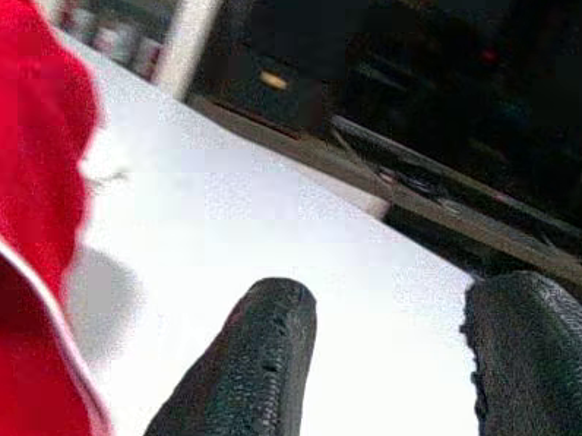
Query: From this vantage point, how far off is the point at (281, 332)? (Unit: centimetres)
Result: Estimated at 7.8 cm.
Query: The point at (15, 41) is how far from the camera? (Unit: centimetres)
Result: About 24.4 cm.
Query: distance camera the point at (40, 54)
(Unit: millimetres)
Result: Approximately 254 mm.
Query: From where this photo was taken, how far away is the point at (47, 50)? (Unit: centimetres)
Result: It's 25.9 cm away.
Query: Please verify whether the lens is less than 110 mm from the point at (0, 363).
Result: No
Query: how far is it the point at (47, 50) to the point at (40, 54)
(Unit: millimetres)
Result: Around 5 mm, point to point.
